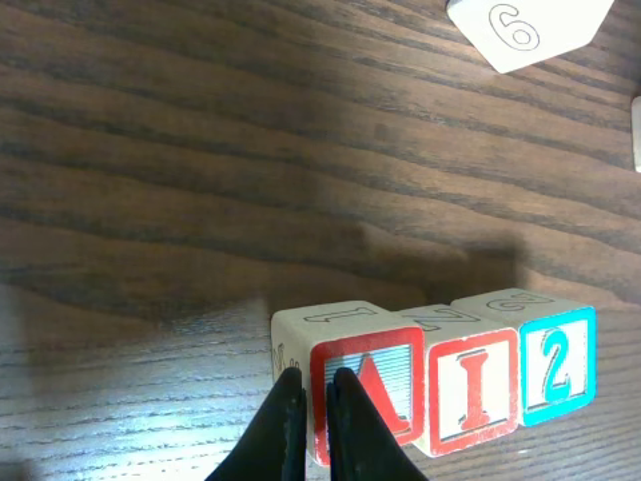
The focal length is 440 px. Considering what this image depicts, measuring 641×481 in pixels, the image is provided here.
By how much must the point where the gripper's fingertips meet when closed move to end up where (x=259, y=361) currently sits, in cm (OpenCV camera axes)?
(-1.4, -0.1, 2.4)

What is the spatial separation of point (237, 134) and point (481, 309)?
86 millimetres

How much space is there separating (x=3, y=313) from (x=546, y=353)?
0.446 feet

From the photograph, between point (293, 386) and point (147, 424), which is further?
point (147, 424)

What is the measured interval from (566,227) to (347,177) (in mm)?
92

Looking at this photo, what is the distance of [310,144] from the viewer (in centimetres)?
12.0

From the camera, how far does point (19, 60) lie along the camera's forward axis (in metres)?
0.093

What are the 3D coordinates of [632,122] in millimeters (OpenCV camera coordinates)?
(122, -46, 170)

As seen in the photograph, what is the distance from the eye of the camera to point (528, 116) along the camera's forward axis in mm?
150

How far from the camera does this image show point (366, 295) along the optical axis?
0.131 metres

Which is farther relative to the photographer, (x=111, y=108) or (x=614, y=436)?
(x=614, y=436)

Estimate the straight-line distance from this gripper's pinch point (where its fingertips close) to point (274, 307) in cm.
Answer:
3.1

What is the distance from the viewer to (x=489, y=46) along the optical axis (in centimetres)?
13.5

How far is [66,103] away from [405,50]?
0.305 feet

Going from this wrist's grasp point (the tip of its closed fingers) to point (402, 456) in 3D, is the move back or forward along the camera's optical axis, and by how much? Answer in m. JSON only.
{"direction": "back", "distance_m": 0.032}

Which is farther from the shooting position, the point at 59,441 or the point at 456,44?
the point at 456,44

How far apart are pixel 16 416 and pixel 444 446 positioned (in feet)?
0.334

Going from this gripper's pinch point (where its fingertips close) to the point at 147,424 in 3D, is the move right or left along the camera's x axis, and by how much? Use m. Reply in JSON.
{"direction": "left", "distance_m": 0.042}

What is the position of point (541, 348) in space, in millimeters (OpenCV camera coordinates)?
(60, 29, 118)

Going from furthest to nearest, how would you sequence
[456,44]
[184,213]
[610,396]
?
[610,396], [456,44], [184,213]

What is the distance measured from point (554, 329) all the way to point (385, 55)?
91 mm

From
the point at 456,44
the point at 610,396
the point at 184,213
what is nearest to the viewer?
the point at 184,213

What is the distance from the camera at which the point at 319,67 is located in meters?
0.120

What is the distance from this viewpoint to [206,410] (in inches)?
4.51

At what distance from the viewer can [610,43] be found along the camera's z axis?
16.3cm

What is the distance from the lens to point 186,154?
0.108 metres

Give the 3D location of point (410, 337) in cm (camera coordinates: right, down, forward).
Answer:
(2.1, 2.3, 10.1)
